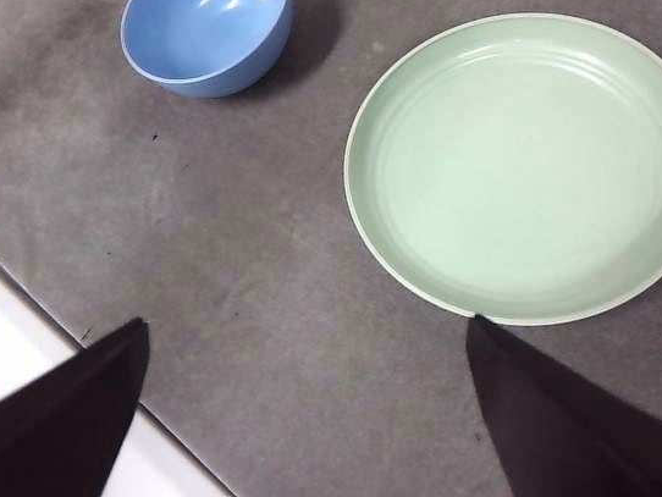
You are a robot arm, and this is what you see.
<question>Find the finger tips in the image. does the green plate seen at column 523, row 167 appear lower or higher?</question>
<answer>higher</answer>
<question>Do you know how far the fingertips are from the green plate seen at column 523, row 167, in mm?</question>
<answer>259 millimetres</answer>
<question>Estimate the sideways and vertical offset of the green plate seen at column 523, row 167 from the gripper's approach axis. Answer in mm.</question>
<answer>132 millimetres right / 31 millimetres down</answer>
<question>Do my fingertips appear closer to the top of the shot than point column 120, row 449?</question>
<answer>yes</answer>
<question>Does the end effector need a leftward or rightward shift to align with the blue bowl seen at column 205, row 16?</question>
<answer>left</answer>
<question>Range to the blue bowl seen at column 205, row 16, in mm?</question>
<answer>465 millimetres</answer>
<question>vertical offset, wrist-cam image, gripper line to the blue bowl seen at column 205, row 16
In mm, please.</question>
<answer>50 millimetres up</answer>
